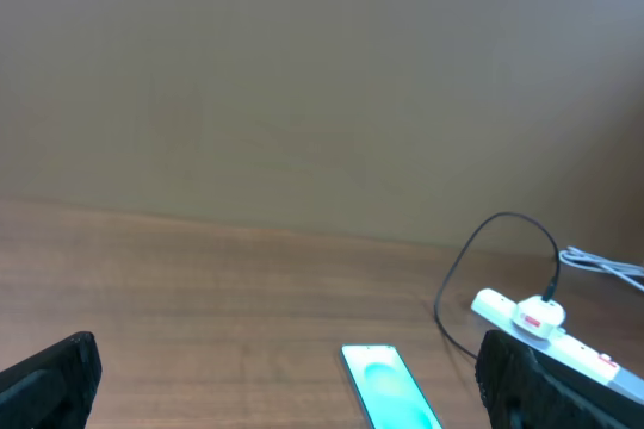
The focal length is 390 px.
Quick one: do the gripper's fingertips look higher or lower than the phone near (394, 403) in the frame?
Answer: Higher.
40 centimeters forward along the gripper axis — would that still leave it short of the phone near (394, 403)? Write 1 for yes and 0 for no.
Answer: 0
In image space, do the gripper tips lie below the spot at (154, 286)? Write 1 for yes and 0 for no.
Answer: 1.
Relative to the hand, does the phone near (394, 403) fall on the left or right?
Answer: Right.
